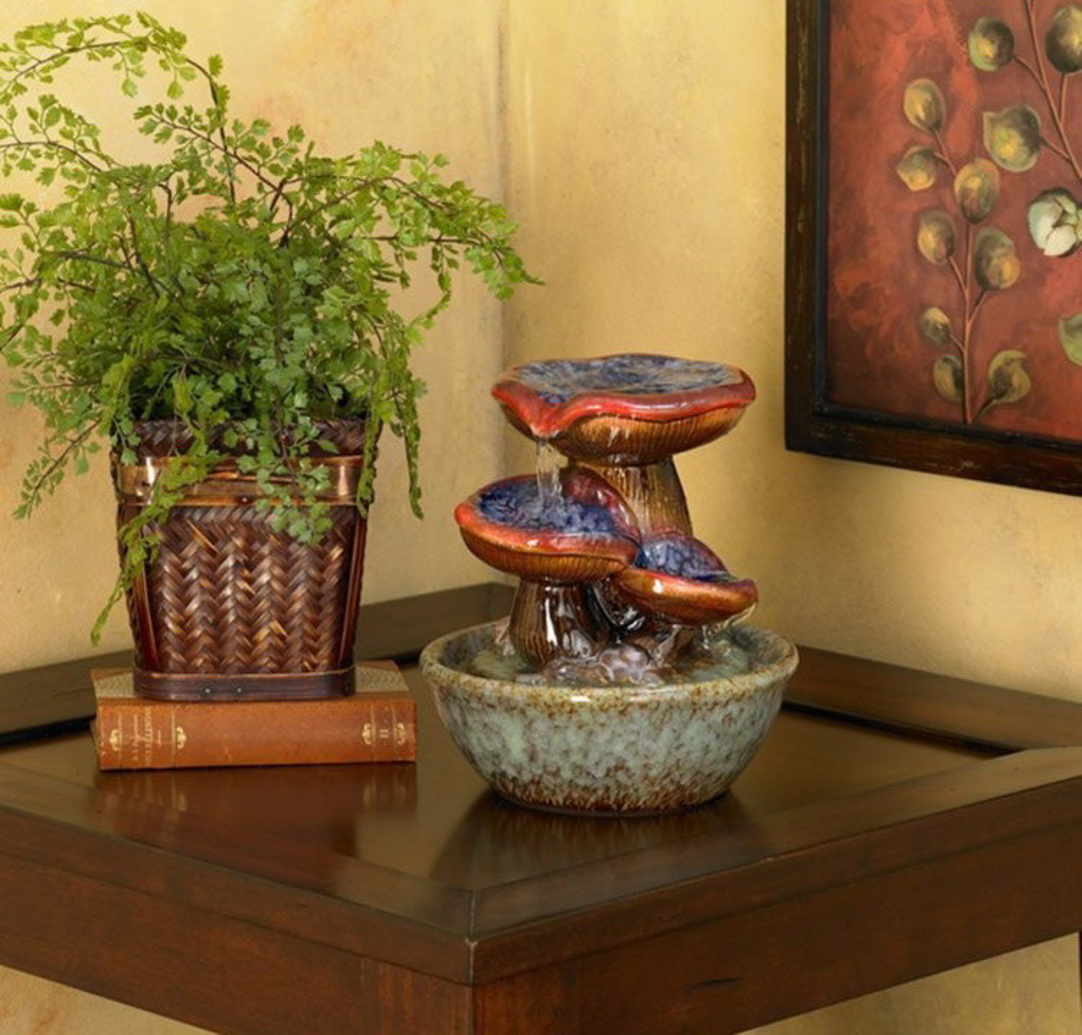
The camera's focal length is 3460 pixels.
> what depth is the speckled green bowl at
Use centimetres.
Approx. 194 cm.
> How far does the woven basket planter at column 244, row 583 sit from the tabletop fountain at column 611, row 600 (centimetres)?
Approx. 23 cm.
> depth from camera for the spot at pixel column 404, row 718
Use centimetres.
Approx. 209 cm.
